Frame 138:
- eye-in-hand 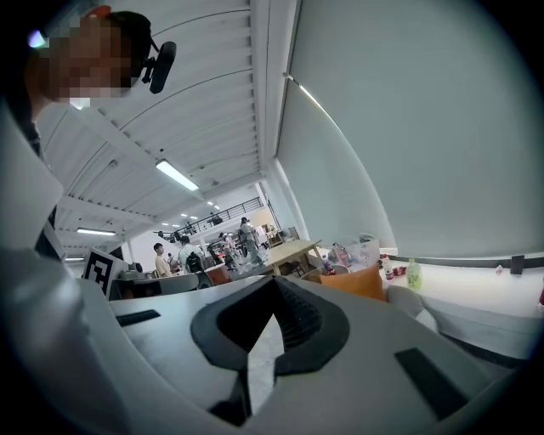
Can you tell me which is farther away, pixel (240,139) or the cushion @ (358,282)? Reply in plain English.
In terms of distance to the camera, between pixel (240,139) and the cushion @ (358,282) the larger belongs to pixel (240,139).
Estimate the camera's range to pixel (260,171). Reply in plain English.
Pixel (260,171) appears at a camera distance of 3.77 meters.
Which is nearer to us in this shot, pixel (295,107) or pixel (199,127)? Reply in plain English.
Of pixel (295,107) and pixel (199,127), the camera is closer to pixel (295,107).
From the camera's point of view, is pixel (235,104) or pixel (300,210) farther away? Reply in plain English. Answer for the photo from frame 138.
Between pixel (300,210) and pixel (235,104), the more distant from the lens is pixel (300,210).
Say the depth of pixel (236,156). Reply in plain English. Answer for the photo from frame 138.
Along the camera's viewing axis, pixel (236,156) is 2.67 meters out.
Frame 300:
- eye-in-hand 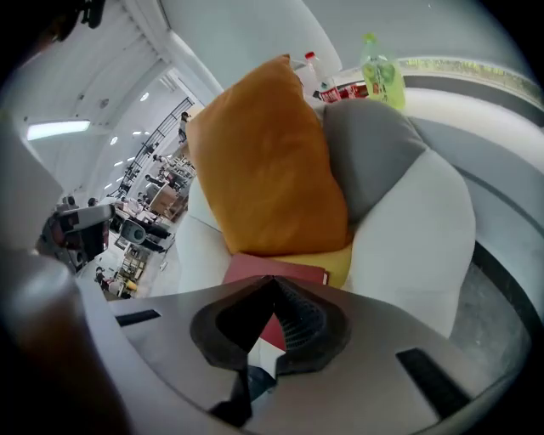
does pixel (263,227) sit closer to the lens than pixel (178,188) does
Yes
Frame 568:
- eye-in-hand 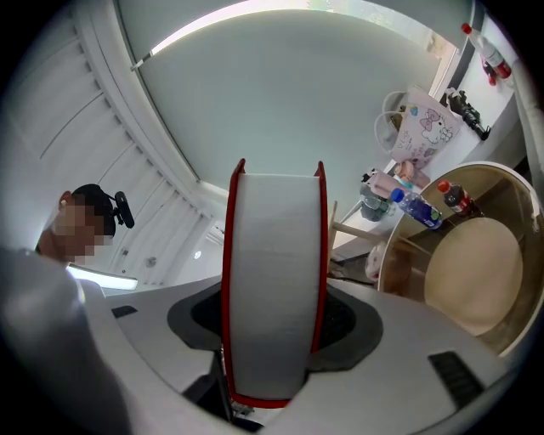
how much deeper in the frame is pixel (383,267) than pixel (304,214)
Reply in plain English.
The camera's distance to pixel (383,267) is greater than its distance to pixel (304,214) by 0.39 meters.
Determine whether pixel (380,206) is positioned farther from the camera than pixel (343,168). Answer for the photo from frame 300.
No
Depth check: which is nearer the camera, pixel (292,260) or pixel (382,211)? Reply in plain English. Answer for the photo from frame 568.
Of pixel (292,260) and pixel (382,211), nearest the camera position is pixel (292,260).
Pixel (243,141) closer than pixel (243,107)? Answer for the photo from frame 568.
No
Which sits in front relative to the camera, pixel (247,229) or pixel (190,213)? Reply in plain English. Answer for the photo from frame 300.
Of pixel (247,229) and pixel (190,213), the shallower in depth is pixel (247,229).
